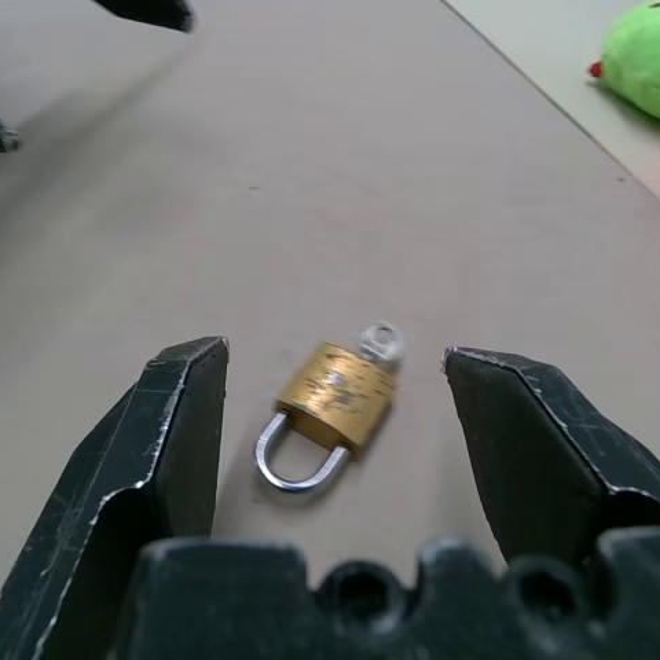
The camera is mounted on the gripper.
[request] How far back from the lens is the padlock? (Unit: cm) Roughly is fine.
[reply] 14 cm
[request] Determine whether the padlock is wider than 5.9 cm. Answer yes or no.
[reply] no
